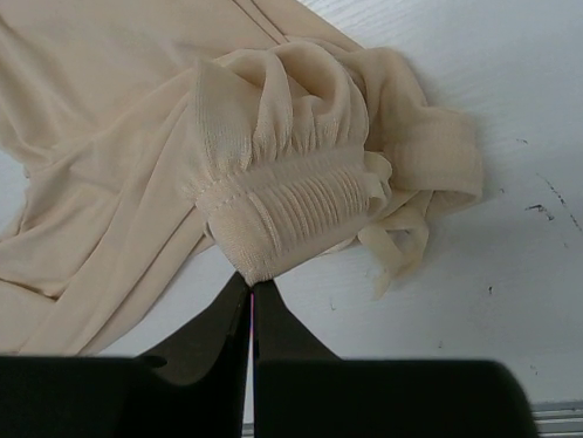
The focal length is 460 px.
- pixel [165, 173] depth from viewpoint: 31 centimeters.
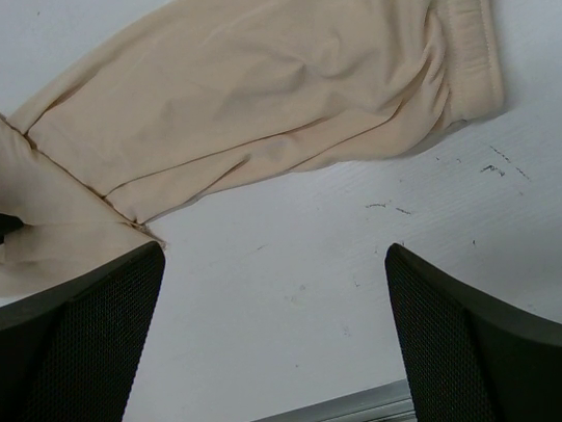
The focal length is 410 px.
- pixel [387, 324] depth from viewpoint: 34 centimeters.
